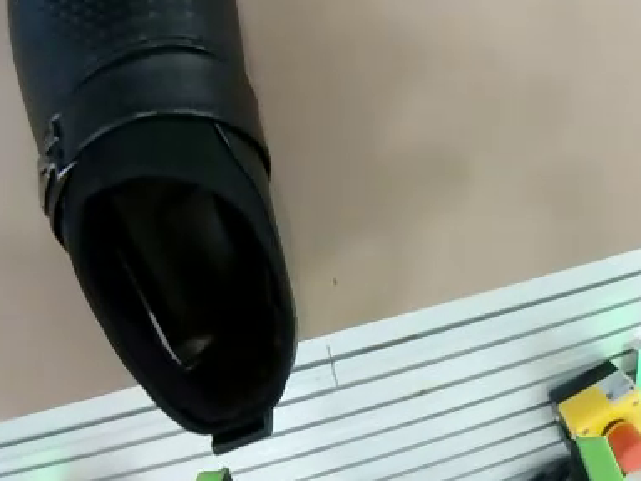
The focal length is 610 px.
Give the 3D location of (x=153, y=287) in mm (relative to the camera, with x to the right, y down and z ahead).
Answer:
(-60, 16, 213)

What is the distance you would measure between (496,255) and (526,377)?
269mm

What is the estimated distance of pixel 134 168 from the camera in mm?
167

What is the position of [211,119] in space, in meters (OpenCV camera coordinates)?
(-0.033, -0.036, 0.178)

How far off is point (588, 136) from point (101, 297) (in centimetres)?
24.8

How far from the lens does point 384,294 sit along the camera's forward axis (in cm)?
31.1

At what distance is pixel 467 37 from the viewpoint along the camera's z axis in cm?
26.7

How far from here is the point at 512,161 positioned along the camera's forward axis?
0.969 feet

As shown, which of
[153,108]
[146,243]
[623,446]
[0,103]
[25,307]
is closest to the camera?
[153,108]

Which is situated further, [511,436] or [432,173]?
[511,436]

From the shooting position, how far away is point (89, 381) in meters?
0.30

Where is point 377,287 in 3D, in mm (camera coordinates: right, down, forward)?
(29, 24, 309)

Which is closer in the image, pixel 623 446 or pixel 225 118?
pixel 225 118

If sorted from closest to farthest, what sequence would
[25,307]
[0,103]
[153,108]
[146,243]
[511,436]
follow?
[153,108]
[146,243]
[0,103]
[25,307]
[511,436]

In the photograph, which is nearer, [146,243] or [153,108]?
[153,108]

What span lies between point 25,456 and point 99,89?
0.42 metres

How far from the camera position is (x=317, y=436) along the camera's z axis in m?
0.51

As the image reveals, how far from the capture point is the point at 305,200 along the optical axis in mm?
284

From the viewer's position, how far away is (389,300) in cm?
31.3

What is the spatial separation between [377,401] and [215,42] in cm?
39.0

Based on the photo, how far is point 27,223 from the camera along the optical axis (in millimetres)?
261

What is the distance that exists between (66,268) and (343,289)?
138 millimetres

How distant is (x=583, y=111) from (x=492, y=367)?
294 mm
